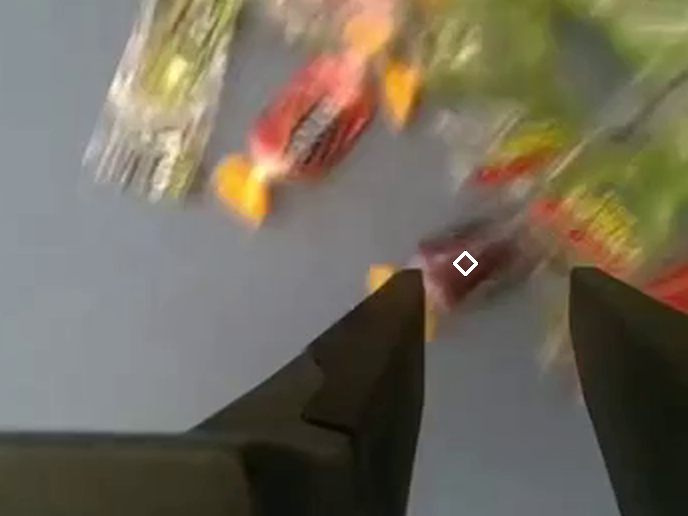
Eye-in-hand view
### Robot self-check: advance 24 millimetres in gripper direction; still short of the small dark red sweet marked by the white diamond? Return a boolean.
true

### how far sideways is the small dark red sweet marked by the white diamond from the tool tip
4 millimetres to the left, approximately.

